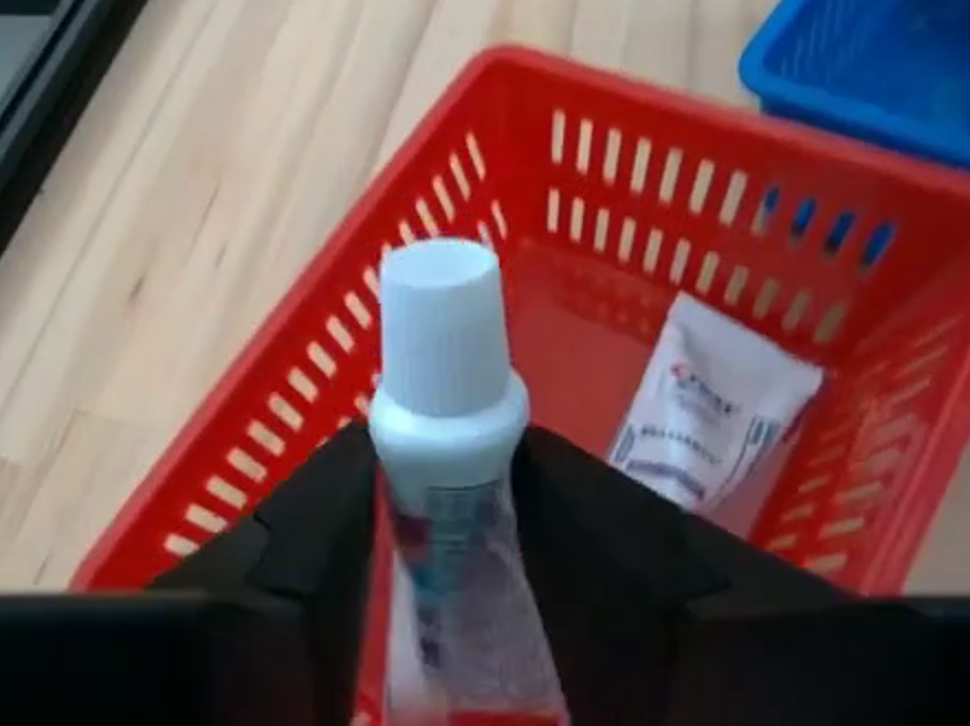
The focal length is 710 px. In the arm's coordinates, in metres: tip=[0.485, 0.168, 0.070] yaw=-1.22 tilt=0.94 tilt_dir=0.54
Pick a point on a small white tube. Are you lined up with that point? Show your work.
Small white tube: at (441, 463)
Where the gripper would land if lowered vertically: (448, 460)
Offset right in the image ≈ 0.002 m
Offset up in the image ≈ -0.008 m
Image right, in the arm's axes = (cos(yaw), sin(yaw)) = (cos(-1.22), sin(-1.22)) = (0.344, -0.939)
Image up, in the arm's axes = (-sin(yaw), cos(yaw)) = (0.939, 0.344)
Move = offset right * image right + offset up * image up = 0.002 * (0.344, -0.939) + (-0.008) * (0.939, 0.344) = (-0.007, -0.005) m
Target = tip + move = (0.485, 0.168) + (-0.007, -0.005) = (0.478, 0.163) m
Length of the move = sqrt((-0.007)^2 + (-0.005)^2) = 0.009 m
Lined up (within 0.02 m)? 0.009 < 0.02, so yes
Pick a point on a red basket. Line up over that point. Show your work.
Red basket: at (817, 221)
Where the gripper would land if lowered vertically: (448, 460)
Offset right in the image ≈ 0.072 m
Offset up in the image ≈ 0.050 m
Image right, in the arm's axes = (cos(yaw), sin(yaw)) = (cos(-1.22), sin(-1.22)) = (0.344, -0.939)
Image up, in the arm's axes = (-sin(yaw), cos(yaw)) = (0.939, 0.344)
Move = offset right * image right + offset up * image up = 0.072 * (0.344, -0.939) + 0.050 * (0.939, 0.344) = (0.072, -0.050) m
Target = tip + move = (0.485, 0.168) + (0.072, -0.050) = (0.557, 0.118) m
Length of the move = sqrt(0.072^2 + (-0.050)^2) = 0.088 m
Lined up already (within 0.02 m)? 0.088 >= 0.02, so no
